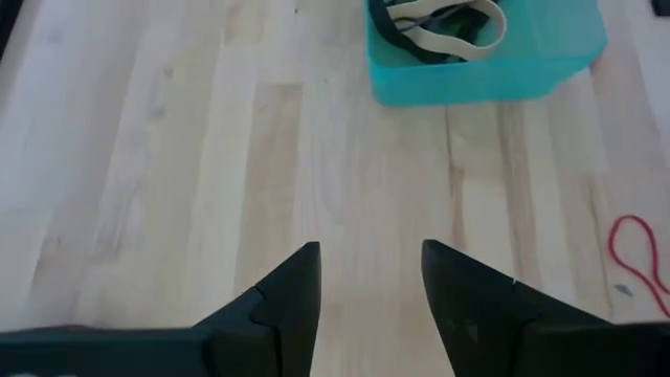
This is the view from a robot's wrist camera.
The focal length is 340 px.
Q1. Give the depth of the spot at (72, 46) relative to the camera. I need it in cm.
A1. About 37.7 cm.

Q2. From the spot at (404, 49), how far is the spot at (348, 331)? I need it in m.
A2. About 0.262 m.

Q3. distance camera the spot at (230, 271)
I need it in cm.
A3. About 29.1 cm.

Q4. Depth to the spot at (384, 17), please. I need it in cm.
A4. About 28.7 cm.

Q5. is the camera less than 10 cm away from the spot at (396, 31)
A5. No.

